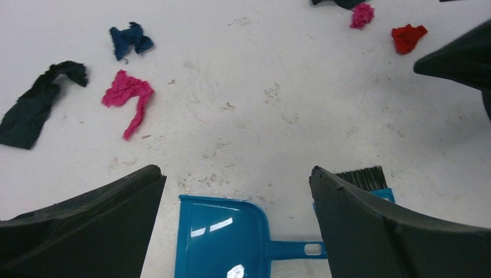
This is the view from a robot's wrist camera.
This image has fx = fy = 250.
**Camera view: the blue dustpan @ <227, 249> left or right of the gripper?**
Left!

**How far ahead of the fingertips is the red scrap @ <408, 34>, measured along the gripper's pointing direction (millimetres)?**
Looks like 309 millimetres.

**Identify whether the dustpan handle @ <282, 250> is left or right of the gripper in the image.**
Easy: right.

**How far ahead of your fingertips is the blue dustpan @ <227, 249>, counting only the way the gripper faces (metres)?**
0.01 metres or so.

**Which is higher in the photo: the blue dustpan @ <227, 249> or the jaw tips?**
In the photo, the jaw tips appear higher than the blue dustpan @ <227, 249>.

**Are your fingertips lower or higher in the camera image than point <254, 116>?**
In the camera image, the fingertips appear lower than point <254, 116>.

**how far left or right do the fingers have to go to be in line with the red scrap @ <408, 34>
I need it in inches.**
About 10 inches right.

